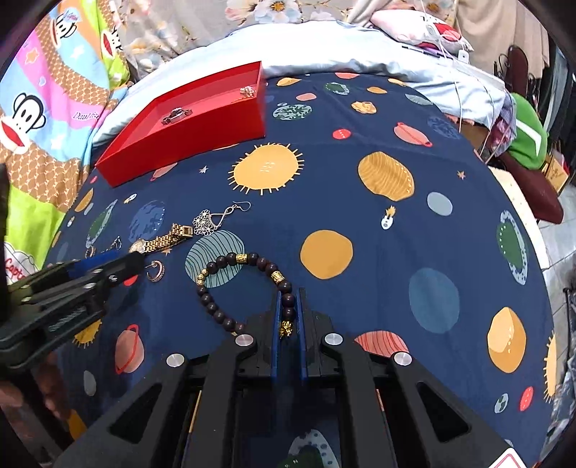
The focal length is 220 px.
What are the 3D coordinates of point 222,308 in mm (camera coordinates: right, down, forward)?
(-43, 42, 135)

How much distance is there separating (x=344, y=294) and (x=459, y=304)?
79mm

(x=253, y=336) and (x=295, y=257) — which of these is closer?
(x=253, y=336)

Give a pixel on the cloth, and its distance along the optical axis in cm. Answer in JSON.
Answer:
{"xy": [360, 223], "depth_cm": 15.2}

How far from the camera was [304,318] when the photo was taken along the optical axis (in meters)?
0.091

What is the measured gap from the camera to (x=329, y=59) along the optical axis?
324mm

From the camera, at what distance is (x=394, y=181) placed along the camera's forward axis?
0.551 ft

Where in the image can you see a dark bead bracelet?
[230,284]

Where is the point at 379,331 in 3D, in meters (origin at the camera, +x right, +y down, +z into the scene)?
(0.051, 0.050, 0.112)

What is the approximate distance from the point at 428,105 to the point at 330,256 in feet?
1.006

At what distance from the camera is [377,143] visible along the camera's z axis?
19.7cm

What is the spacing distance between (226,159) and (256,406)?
0.219 meters

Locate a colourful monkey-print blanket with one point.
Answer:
(43,108)

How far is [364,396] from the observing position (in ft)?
0.158

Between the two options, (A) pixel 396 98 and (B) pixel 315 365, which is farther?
(A) pixel 396 98

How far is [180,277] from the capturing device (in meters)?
0.152

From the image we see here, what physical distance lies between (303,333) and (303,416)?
5.9 cm

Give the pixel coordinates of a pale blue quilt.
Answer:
[360, 47]

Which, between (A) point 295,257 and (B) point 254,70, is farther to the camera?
(B) point 254,70

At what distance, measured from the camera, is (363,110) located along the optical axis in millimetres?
239

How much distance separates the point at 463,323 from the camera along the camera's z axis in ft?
0.333
